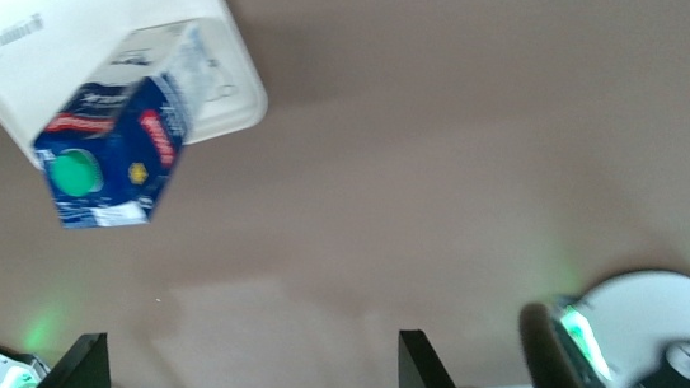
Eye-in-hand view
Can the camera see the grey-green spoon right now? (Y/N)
N
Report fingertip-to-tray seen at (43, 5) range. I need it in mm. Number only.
436
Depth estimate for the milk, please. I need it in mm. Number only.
326
